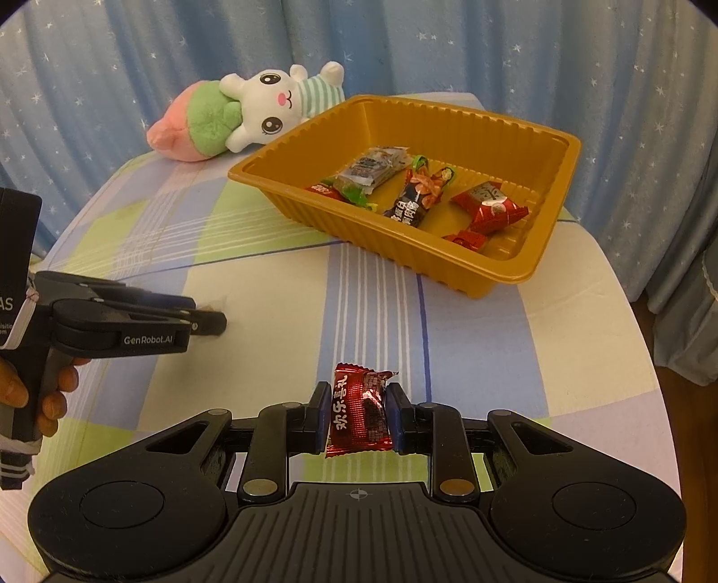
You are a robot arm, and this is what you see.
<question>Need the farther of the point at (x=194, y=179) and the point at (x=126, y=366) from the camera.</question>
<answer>The point at (x=194, y=179).</answer>
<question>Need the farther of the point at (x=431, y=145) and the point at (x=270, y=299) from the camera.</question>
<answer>The point at (x=431, y=145).</answer>
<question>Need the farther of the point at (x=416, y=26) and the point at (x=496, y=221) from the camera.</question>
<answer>The point at (x=416, y=26).</answer>
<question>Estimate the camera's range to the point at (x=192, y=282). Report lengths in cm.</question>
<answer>30.1 cm.</answer>
